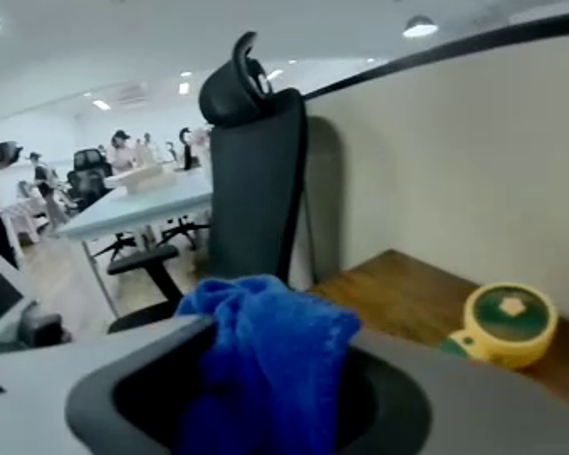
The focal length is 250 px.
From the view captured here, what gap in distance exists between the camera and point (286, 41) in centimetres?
311.6

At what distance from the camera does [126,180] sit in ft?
4.303

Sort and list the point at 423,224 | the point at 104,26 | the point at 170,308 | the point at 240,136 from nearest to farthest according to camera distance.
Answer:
the point at 423,224 → the point at 240,136 → the point at 170,308 → the point at 104,26

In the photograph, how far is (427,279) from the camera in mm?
308

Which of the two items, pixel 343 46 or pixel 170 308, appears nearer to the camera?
pixel 170 308

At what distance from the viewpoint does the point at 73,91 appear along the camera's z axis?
253.3 cm

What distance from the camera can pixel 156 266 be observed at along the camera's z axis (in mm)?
779

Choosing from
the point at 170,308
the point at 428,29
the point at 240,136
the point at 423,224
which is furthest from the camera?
the point at 428,29

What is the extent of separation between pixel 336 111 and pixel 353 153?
0.082 metres

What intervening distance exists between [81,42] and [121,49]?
61.5 centimetres

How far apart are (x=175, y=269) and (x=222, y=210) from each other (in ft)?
5.444

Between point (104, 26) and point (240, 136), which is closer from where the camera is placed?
point (240, 136)

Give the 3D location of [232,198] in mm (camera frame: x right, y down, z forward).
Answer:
(-133, -72, 636)

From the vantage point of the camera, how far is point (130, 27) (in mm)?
2369

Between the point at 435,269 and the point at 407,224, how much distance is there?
0.076 metres

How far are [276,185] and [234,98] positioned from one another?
0.232 metres

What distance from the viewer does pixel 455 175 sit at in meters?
0.265

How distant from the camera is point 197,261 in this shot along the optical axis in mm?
2232

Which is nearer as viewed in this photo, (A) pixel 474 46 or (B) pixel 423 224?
(A) pixel 474 46

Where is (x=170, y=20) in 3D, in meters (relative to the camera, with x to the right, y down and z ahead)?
(-1.500, -2.758, 2.497)

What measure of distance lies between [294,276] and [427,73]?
0.703 meters

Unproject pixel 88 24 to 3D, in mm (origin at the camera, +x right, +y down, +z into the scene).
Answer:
(-2635, -2689, 2131)

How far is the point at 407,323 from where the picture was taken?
25.2 centimetres
